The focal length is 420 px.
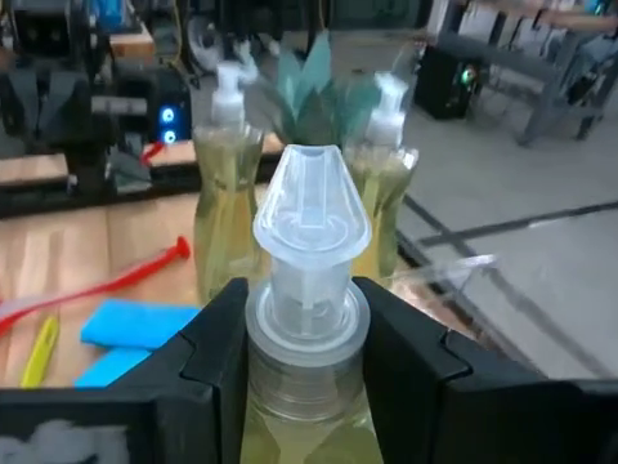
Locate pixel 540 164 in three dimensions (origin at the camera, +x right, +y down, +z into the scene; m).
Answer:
(1.538, -0.453, 2.945)

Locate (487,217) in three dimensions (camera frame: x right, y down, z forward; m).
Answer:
(0.944, -0.080, 2.329)

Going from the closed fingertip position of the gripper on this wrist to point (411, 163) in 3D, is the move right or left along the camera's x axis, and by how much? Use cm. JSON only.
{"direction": "right", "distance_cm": 8.1}

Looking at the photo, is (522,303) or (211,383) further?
(522,303)

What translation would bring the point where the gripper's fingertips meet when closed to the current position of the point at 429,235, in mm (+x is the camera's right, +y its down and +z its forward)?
(589, -3, 2027)

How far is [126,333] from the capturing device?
0.376m

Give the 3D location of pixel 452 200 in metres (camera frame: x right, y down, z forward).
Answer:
(0.800, -0.178, 2.441)

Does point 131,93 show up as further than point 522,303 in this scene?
No

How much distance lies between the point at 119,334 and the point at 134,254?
0.147 meters

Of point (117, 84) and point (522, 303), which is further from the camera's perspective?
point (522, 303)

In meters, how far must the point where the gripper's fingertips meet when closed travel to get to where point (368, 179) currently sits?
0.244

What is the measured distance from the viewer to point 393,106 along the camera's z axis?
324 millimetres

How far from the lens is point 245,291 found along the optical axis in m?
0.093

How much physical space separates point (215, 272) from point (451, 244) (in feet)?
6.080

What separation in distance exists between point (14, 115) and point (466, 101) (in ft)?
11.762

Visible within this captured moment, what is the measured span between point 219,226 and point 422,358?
0.331 m

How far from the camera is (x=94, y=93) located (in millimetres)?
353

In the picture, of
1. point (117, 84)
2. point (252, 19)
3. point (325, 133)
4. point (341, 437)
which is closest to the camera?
point (341, 437)

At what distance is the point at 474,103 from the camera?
3524mm

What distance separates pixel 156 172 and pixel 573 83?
3604 mm

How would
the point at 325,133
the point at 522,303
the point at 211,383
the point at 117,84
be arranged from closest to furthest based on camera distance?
1. the point at 211,383
2. the point at 117,84
3. the point at 325,133
4. the point at 522,303

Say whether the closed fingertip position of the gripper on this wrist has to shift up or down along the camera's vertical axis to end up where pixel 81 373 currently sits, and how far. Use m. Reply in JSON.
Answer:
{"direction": "down", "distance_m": 0.110}

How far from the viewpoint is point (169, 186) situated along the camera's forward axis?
1.997 ft

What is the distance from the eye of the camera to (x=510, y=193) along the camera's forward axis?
255.5cm

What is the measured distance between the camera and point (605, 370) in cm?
155.6

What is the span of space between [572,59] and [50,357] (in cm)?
352.7

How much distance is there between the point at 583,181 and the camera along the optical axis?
9.093 feet
